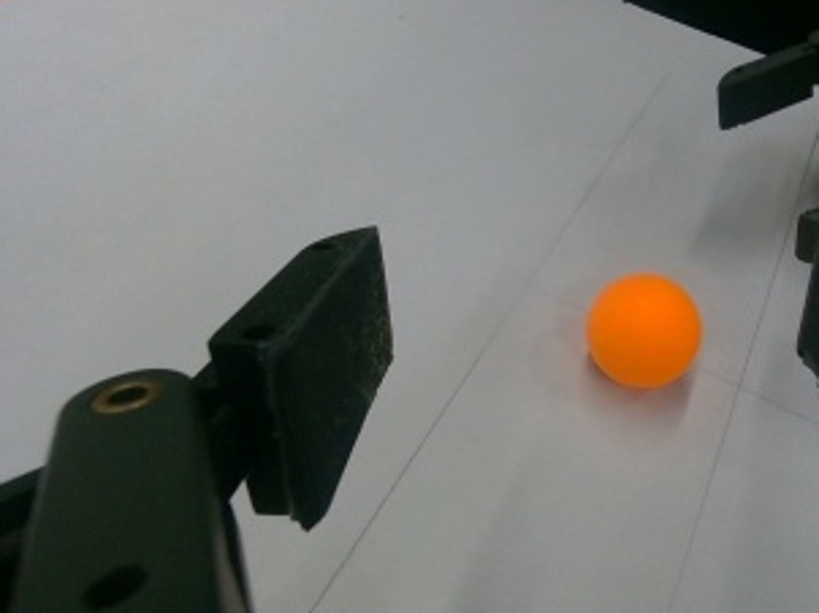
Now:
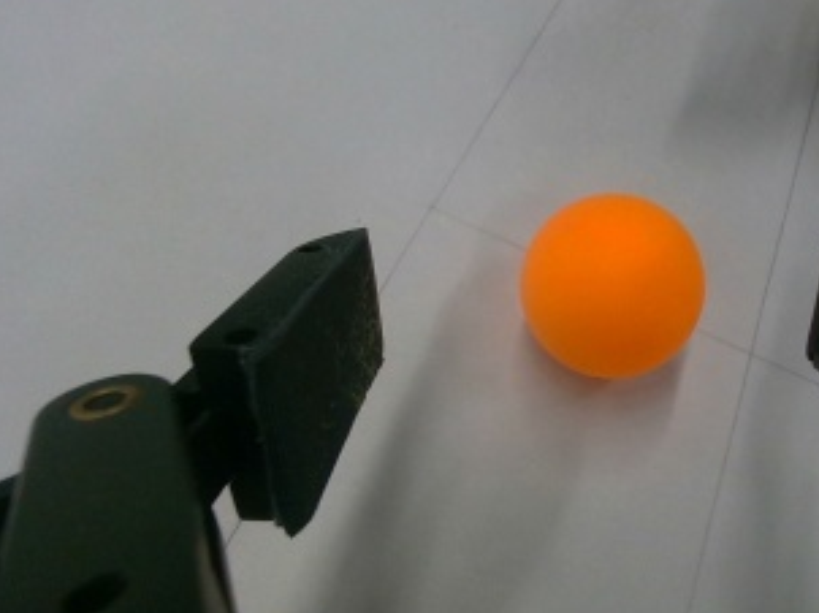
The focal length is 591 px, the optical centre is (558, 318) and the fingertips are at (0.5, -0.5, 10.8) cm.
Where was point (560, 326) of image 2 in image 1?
[610, 351]
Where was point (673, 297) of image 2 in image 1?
[681, 332]
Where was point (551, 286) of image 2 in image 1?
[607, 324]
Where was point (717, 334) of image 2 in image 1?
[715, 373]
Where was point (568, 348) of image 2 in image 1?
[615, 366]
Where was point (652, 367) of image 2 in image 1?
[668, 379]
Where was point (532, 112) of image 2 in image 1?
[594, 226]
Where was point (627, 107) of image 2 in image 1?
[659, 225]
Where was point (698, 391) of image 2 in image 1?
[702, 408]
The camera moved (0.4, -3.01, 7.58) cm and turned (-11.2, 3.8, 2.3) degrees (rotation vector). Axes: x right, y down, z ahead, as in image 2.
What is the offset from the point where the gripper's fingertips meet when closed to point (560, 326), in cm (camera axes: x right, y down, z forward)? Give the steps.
In image 1: (610, 351)
Lens distortion: small
Without the rotation = (610, 351) rotated by (11.2, -3.8, -2.3) degrees = (570, 234)
Shift in y = 234 - 326 = -92 px
Pixels from centre = 234 - 318 = -84 px
Depth = (focal length * move down - pixels from centre * move ahead) / shift = (591 * (-3.01) - (-84) * 7.58) / (-92) = (-1778.91 - (-636.72)) / (-92) = -1142.19 / (-92) = 12.4 cm
Right of the camera = (x - centre x) * depth / focal length = (560 - 558) * 12.4 / 591 = 0.0 cm
Down from the camera = (y - centre y) * depth / focal length = (326 - 318) * 12.4 / 591 = 0.2 cm
From the fingertips = (right, down, depth) - fingertips = (0.0, 0.2, 12.4) - (0.5, -0.5, 10.8) = (-0.5, 0.7, 1.6) cm
Between the fingers? maybe
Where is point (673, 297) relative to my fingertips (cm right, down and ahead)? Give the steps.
In image 1: (681, 332)
Lens distortion: small
Without the rotation = (681, 332) rotated by (11.2, -3.8, -2.3) degrees = (640, 212)
Shift in y = 212 - 297 = -85 px
Pixels from centre = 212 - 318 = -106 px
Depth = (focal length * move down - pixels from centre * move ahead) / shift = (591 * (-3.01) - (-106) * 7.58) / (-85) = (-1778.91 - (-803.48)) / (-85) = -975.43 / (-85) = 11.5 cm
Right of the camera = (x - centre x) * depth / focal length = (673 - 558) * 11.5 / 591 = 2.2 cm
Down from the camera = (y - centre y) * depth / focal length = (297 - 318) * 11.5 / 591 = -0.4 cm
From the fingertips = (right, down, depth) - fingertips = (2.2, -0.4, 11.5) - (0.5, -0.5, 10.8) = (1.7, 0.1, 0.7) cm
Between the fingers? maybe
